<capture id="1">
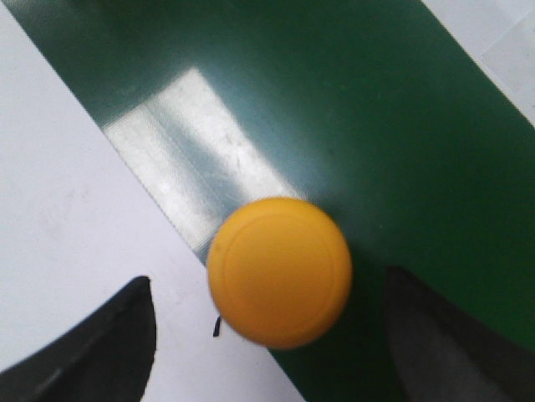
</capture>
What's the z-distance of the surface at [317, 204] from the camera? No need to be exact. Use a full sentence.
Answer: The camera sees the surface at [317, 204] at a depth of 0.18 metres.
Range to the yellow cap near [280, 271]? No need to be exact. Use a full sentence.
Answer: Along the camera's viewing axis, the yellow cap near [280, 271] is 0.10 metres out.
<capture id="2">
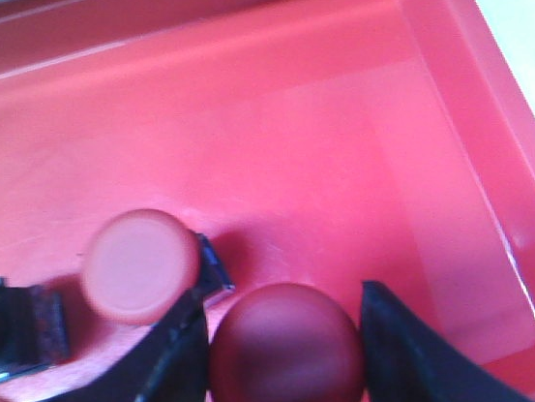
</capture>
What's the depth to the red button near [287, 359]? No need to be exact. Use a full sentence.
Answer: Judging by eye, the red button near [287, 359] is 0.10 metres from the camera.
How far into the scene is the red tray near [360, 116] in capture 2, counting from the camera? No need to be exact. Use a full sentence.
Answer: The estimated depth of the red tray near [360, 116] in capture 2 from the camera is 0.25 metres.
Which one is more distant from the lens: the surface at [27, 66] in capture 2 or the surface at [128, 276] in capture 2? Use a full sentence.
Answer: Seen from the camera, of the surface at [27, 66] in capture 2 and the surface at [128, 276] in capture 2 the further one is the surface at [27, 66] in capture 2.
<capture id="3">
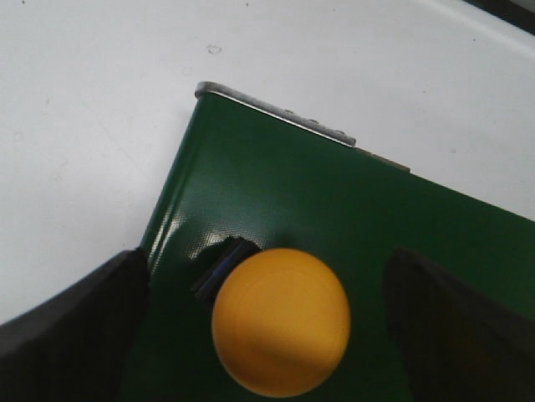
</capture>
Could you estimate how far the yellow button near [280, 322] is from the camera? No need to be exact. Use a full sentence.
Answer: In this image, the depth of the yellow button near [280, 322] is roughly 0.12 metres.
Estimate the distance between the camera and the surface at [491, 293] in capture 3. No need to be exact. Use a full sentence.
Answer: The surface at [491, 293] in capture 3 is at a depth of 0.21 metres.
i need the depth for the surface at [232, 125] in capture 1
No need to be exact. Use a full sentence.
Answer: The surface at [232, 125] in capture 1 has a depth from the camera of 0.19 metres.
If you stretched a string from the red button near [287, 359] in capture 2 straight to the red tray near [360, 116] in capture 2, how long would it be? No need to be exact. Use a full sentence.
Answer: Between the red button near [287, 359] in capture 2 and the red tray near [360, 116] in capture 2, the distance is 0.17 metres.
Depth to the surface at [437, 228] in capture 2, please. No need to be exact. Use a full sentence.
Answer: The surface at [437, 228] in capture 2 has a depth from the camera of 0.23 metres.
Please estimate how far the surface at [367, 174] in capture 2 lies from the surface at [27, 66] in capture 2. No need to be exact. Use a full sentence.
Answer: The straight-line distance between the surface at [367, 174] in capture 2 and the surface at [27, 66] in capture 2 is 0.19 metres.
